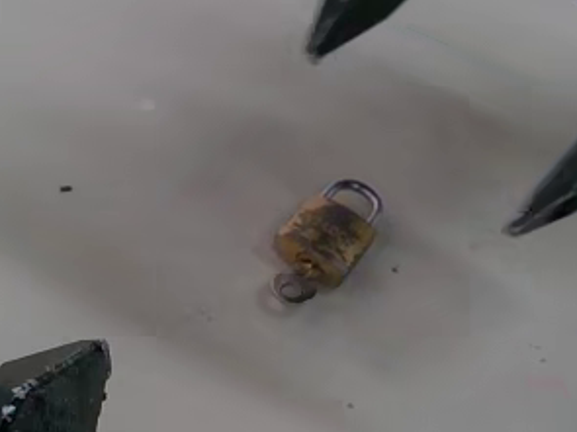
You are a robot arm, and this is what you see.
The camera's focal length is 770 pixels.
> i need the depth for the padlock at [327, 237]
Answer in a sentence.
Its depth is about 8.5 in.
> Please work out how wide the padlock at [327, 237] is. Answer in a sentence.
My estimate is 0.9 in.
